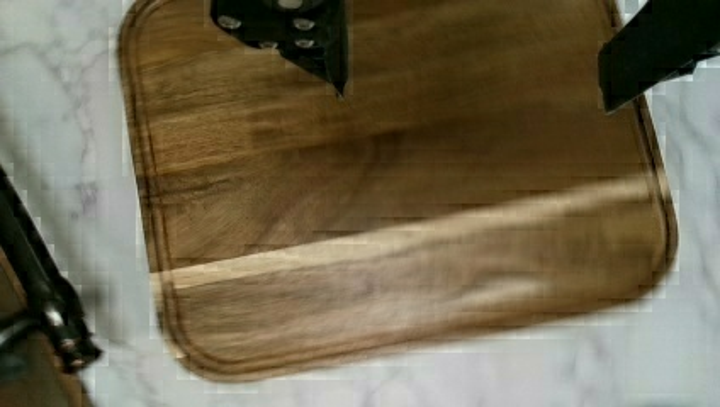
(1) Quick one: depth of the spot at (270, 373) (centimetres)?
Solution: About 38.0 centimeters.
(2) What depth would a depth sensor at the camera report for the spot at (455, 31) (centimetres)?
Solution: About 41.6 centimeters.
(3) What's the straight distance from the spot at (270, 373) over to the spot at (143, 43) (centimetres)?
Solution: About 27.2 centimeters.
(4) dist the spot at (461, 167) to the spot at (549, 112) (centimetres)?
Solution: About 8.2 centimeters.
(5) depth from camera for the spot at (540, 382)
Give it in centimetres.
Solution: About 39.5 centimeters.
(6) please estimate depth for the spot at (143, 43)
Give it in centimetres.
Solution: About 41.1 centimeters.
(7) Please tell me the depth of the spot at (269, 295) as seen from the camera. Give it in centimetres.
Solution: About 38.6 centimeters.
